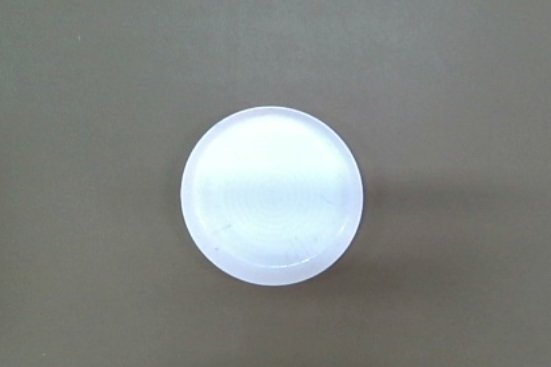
The width across the white plate works out to 186 mm.
